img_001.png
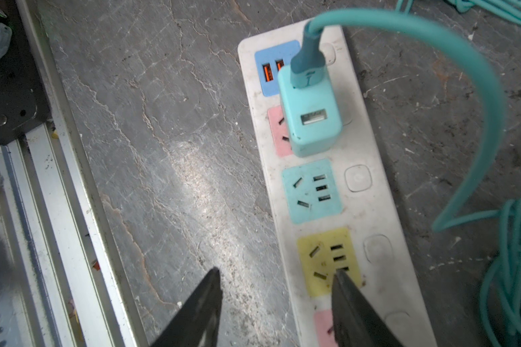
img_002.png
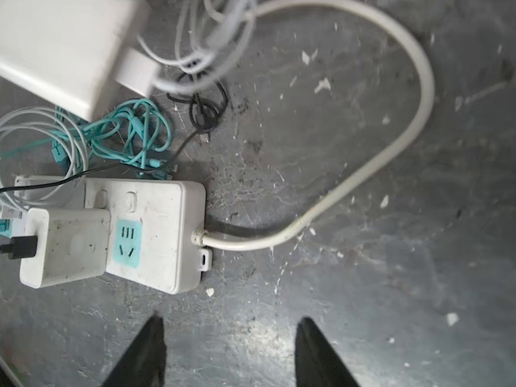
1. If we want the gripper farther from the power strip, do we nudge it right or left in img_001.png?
left
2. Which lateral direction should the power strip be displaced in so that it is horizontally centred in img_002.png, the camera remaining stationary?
right
